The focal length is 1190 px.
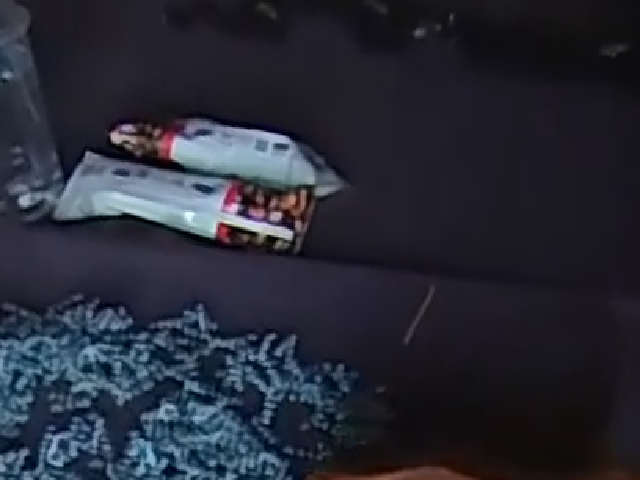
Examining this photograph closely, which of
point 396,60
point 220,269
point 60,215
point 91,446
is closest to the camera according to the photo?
point 91,446

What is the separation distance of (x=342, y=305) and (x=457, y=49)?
28.1 cm

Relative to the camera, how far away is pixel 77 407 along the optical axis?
577 millimetres

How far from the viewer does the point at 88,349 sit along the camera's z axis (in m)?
0.60

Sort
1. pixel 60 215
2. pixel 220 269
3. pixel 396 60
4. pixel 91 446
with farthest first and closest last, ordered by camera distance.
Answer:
pixel 396 60 → pixel 60 215 → pixel 220 269 → pixel 91 446

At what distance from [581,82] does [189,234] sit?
0.29 m

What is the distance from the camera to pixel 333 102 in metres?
0.87

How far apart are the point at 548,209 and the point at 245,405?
36.5 cm

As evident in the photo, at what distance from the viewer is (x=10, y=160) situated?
753 millimetres

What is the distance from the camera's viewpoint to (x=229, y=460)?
1.792 feet

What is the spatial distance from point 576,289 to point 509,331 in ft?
0.15

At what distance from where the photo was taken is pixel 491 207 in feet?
2.87

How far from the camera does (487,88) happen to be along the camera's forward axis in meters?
0.81

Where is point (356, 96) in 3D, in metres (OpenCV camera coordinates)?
(0.027, -0.104, 0.856)

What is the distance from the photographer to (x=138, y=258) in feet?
2.18

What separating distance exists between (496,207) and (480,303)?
0.839ft

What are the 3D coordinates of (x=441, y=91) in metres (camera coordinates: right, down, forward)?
(0.085, -0.104, 0.823)

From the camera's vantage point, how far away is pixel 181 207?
69.7 centimetres

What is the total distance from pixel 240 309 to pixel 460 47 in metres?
0.31

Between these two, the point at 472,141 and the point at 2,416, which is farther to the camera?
the point at 472,141

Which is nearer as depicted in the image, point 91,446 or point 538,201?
point 91,446

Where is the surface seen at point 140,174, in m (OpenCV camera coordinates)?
(-0.106, -0.039, 0.708)

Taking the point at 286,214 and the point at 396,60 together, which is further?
the point at 396,60
